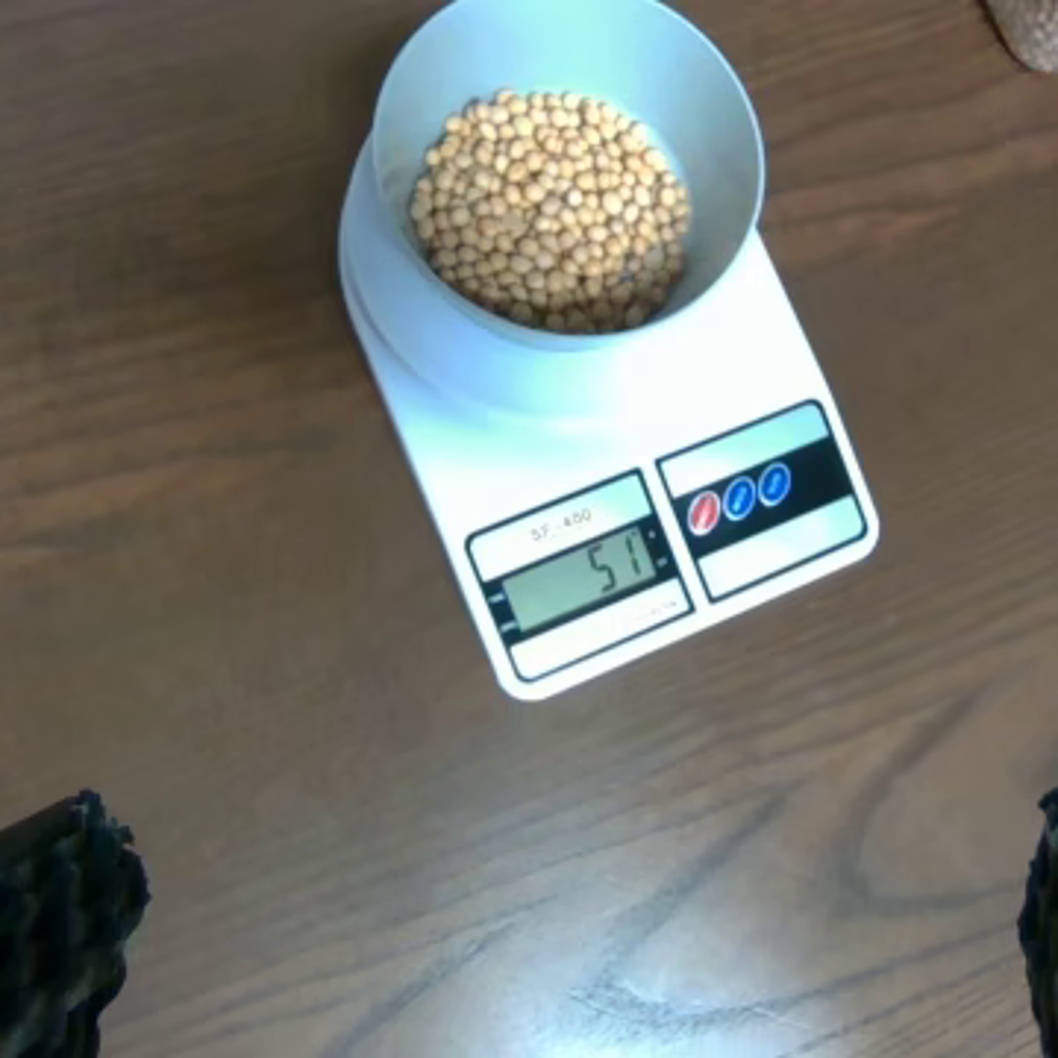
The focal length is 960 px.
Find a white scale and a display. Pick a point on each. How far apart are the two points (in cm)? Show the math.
White scale: at (636, 471), depth ~ 33.9 cm
Display: at (592, 574), depth ~ 33.6 cm
Difference in the image plane ~ 3.9 cm
Depth difference = 33.9 - 33.6 = 0.3 cm
Straight-line distance = sqrt(difference in the image plane**2 + depth difference**2) = sqrt(3.9**2 + 0.3**2) = 3.9 cm
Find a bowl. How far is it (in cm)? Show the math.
Pixel: (618, 54)
Opposite edges: (374, 174), (762, 174)
Span in pixels = 762 - 374 = 388 px
Actual span ~ 11.9 cm
Depth = focal length * actual span / span in pixels = 960 * 11.9 / 388 = 29.4 cm
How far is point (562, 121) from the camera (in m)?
0.326
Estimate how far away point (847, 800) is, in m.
0.356
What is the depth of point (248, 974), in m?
0.316
